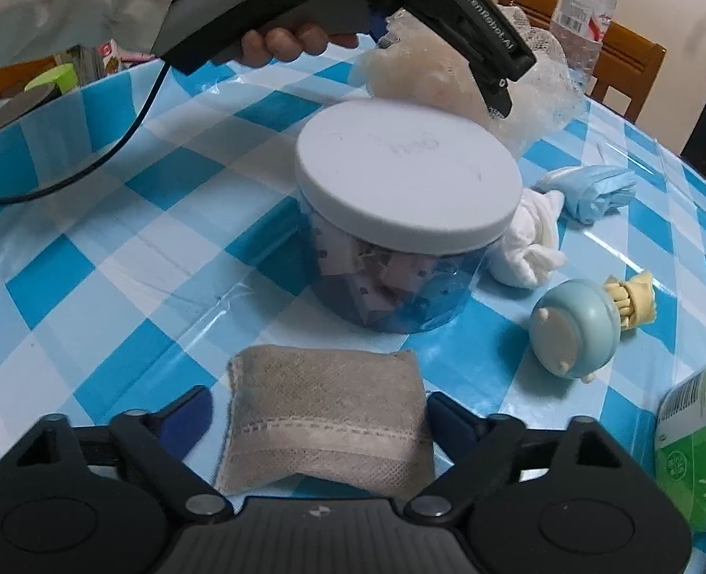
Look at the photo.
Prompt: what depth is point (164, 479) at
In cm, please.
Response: roughly 5.8 cm

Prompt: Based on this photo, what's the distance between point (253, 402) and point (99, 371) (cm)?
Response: roughly 8.7 cm

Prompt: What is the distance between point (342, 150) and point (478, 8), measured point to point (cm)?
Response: roughly 10.2 cm

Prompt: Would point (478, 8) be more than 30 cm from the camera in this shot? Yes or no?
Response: no

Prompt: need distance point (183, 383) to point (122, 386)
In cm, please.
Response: roughly 3.2 cm

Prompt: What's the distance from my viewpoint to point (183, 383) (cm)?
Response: roughly 15.6 cm

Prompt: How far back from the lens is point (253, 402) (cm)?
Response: roughly 13.6 cm

